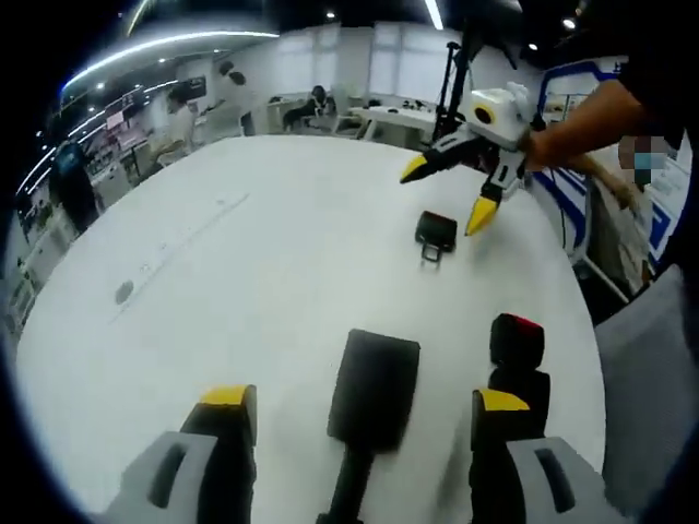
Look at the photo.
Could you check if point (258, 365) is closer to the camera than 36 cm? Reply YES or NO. YES.
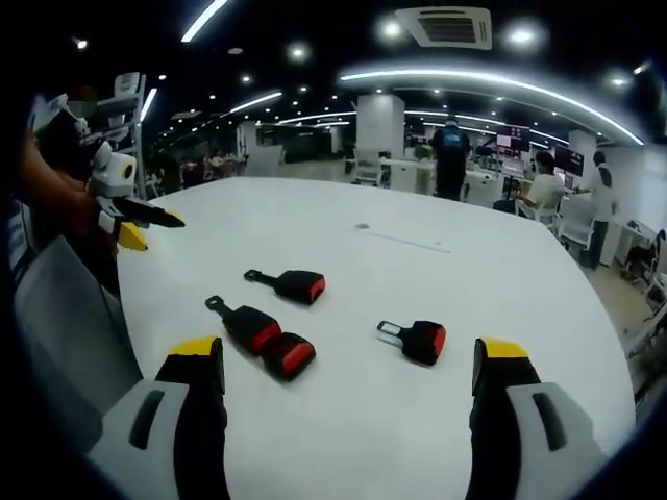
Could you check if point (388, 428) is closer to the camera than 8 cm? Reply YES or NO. NO.
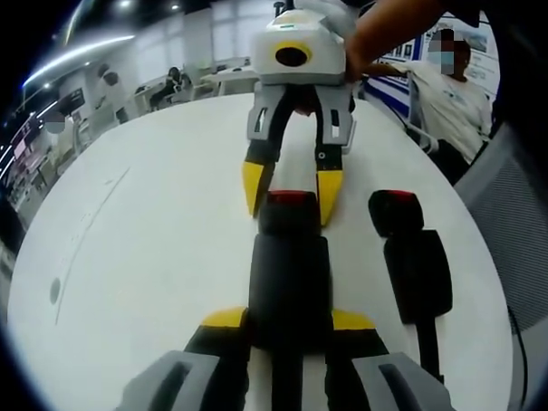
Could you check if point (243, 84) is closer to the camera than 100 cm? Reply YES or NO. NO.
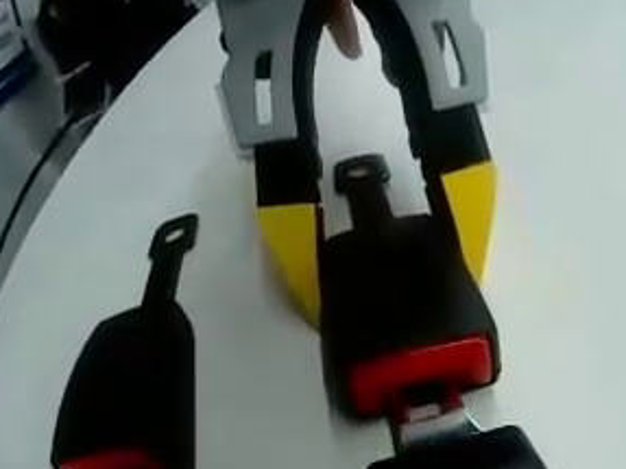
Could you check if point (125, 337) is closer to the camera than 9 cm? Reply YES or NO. NO.
